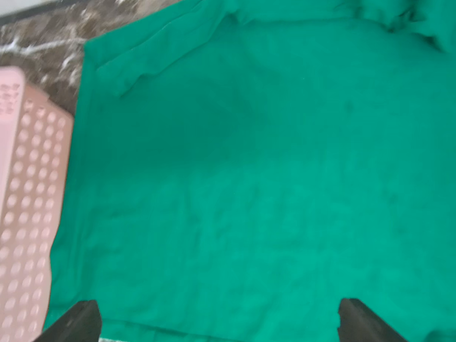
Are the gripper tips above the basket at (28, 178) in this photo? no
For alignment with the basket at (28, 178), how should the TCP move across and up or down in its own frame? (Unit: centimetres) 18.7 to the left, 3.1 down
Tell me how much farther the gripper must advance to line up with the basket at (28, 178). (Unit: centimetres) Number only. 15.6
